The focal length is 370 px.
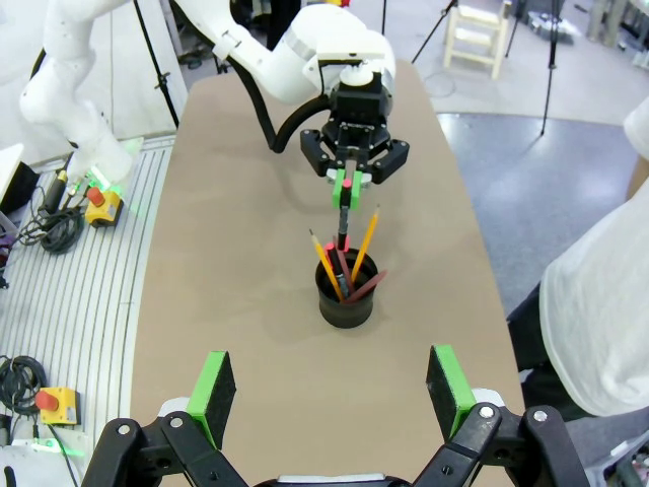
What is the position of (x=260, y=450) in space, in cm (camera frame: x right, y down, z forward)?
(-9.2, 27.2, 45.7)

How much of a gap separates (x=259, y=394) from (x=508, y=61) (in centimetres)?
316.0

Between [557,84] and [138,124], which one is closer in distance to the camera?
[138,124]

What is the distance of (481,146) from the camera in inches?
79.03

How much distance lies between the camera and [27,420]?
0.570 m

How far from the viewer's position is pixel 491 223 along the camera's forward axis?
1735mm

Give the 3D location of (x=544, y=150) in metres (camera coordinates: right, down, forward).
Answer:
(1.375, -0.660, 1.989)

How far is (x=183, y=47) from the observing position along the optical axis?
107.61 inches

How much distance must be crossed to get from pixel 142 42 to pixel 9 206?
3.502 feet

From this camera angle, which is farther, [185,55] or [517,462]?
[185,55]

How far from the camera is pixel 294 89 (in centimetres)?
50.3

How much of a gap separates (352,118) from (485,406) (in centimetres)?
40.7

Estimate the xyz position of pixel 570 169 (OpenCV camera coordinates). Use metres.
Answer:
(1.522, -0.531, 1.910)

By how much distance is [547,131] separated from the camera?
6.847 feet

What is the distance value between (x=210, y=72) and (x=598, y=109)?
3106 millimetres

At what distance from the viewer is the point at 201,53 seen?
2.607 m

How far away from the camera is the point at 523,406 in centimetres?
46.3

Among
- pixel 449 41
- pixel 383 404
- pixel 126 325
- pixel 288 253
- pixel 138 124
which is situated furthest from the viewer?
pixel 449 41

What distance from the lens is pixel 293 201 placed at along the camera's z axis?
2.191 ft

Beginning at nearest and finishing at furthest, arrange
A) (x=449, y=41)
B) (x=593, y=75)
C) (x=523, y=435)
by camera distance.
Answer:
(x=523, y=435) < (x=449, y=41) < (x=593, y=75)

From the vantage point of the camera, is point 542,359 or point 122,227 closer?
point 542,359

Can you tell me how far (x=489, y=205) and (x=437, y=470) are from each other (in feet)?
6.322

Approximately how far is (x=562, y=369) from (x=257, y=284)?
57.9cm
